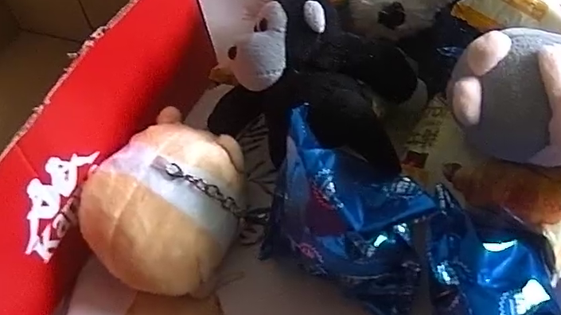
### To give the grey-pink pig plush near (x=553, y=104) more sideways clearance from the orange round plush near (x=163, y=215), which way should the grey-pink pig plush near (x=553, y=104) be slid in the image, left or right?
right

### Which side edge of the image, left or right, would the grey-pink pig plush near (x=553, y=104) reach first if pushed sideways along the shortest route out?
right

